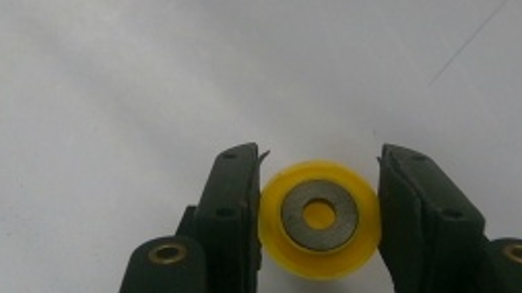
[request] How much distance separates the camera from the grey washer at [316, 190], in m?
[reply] Looks like 0.090 metres.
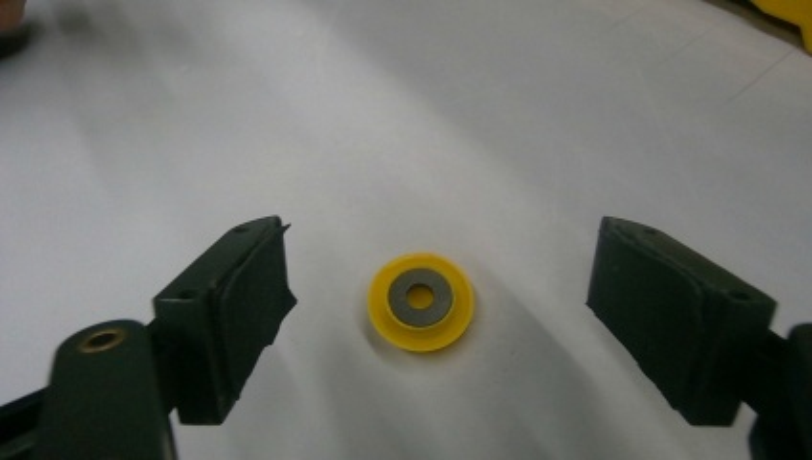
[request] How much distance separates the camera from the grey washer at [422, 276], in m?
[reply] Looks like 0.120 metres.
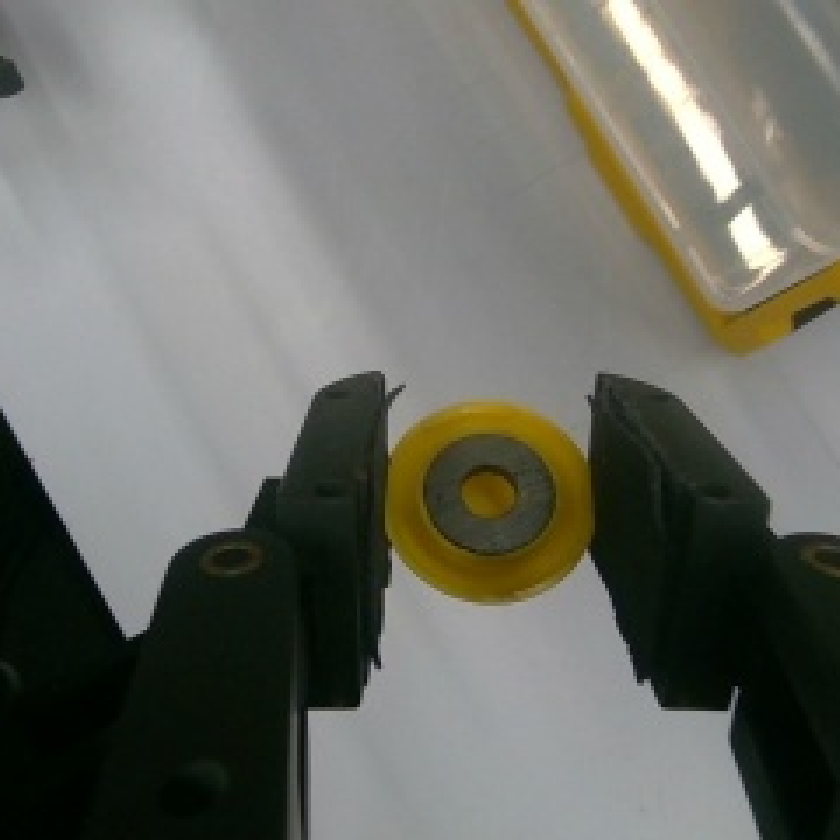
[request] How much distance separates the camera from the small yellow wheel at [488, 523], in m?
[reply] Looks like 0.097 metres.
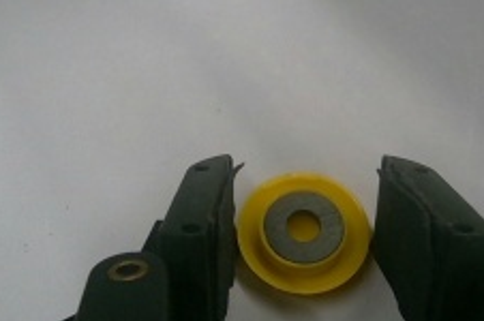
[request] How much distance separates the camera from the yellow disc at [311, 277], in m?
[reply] Looks like 0.097 metres.
